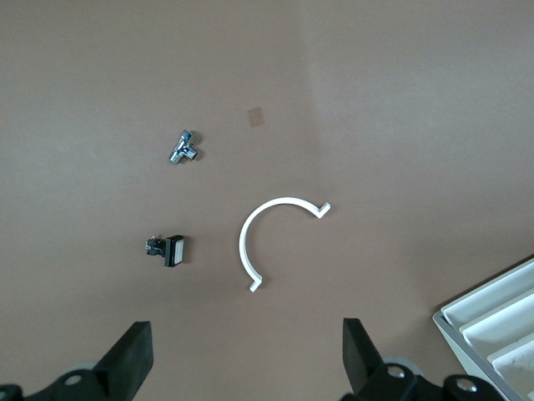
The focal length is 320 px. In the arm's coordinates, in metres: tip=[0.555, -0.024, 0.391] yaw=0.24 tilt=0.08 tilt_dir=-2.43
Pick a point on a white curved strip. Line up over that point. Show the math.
White curved strip: at (282, 200)
Going straight down, the gripper lands at: (280, 211)
Offset right in the picture ≈ 0.004 m
Offset up in the picture ≈ 0.020 m
Picture right, in the arm's axes = (cos(yaw), sin(yaw)) = (cos(0.24), sin(0.24)) = (0.971, 0.238)
Picture up, in the arm's axes = (-sin(yaw), cos(yaw)) = (-0.238, 0.971)
Move = offset right × picture right + offset up × picture up = 0.004 × (0.971, 0.238) + 0.020 × (-0.238, 0.971) = (-0.001, 0.020) m
Target = tip + move = (0.555, -0.024) + (-0.001, 0.020) = (0.554, -0.004) m
Length of the move = √((-0.001)² + 0.020²) = 0.02002 m
Lined up before moving (within 0.02 m)? 0.02002 ≥ 0.02, so no
